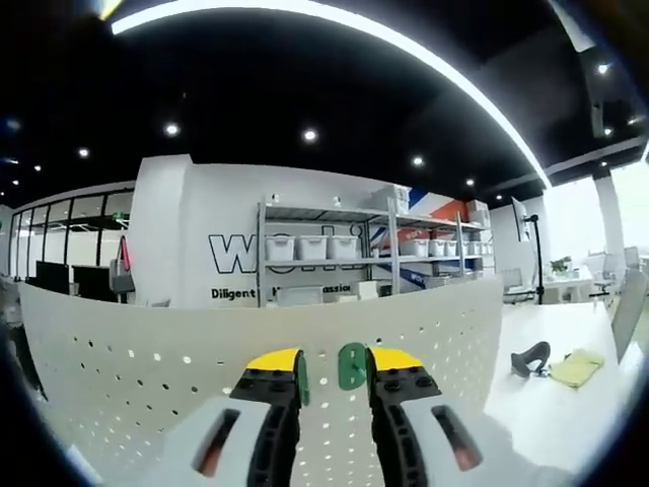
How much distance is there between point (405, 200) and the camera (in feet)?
9.30

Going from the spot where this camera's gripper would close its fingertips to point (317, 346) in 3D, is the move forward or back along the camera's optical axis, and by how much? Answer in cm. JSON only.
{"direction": "forward", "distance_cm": 2.5}

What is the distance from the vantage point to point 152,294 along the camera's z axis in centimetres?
166.2

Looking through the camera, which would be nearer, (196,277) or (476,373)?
(476,373)

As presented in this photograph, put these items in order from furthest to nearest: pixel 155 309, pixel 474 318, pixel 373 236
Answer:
pixel 373 236
pixel 474 318
pixel 155 309

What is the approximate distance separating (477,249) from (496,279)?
12.646 feet

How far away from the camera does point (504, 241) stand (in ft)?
12.09

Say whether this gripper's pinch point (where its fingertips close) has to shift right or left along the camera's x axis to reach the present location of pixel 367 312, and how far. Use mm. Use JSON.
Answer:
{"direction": "right", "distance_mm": 34}

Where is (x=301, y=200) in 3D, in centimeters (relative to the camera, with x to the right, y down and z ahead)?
(-36.8, -63.5, 275.7)

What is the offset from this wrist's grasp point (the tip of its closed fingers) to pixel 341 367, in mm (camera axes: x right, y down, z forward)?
(12, 45, 29)

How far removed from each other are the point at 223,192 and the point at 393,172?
2650 millimetres

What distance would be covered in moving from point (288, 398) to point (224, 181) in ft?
9.25

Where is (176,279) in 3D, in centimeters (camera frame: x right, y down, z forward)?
(-166.4, 33.5, 188.9)

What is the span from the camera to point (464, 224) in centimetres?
322.1

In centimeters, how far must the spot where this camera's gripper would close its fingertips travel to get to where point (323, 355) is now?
4.1

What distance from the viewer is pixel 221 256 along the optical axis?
227.4 cm

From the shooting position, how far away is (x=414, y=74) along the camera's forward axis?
5.005 ft

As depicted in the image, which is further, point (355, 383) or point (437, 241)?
point (437, 241)

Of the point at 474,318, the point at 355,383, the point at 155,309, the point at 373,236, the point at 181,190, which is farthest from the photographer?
the point at 373,236

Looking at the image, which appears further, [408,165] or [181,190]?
[408,165]

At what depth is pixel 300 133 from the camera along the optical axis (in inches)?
94.99

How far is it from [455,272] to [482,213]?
157.9cm

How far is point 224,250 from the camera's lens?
2299 mm

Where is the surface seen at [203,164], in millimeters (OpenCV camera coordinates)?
(-1652, -1096, 2297)

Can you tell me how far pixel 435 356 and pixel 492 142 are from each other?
376.7 centimetres

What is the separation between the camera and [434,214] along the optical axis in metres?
3.76

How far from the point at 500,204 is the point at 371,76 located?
4.85m
